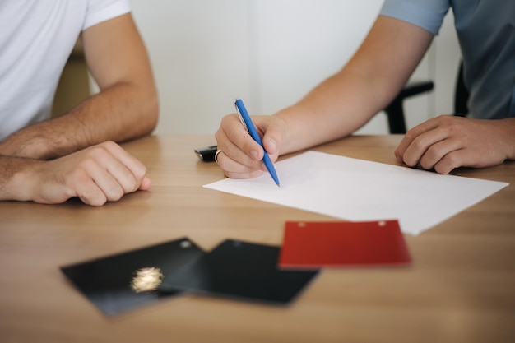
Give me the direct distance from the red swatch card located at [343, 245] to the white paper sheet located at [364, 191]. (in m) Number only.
0.160
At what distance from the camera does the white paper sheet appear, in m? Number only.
0.919
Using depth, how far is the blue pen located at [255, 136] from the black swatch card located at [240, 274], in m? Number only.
0.293
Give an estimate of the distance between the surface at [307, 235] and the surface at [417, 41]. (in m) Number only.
0.570
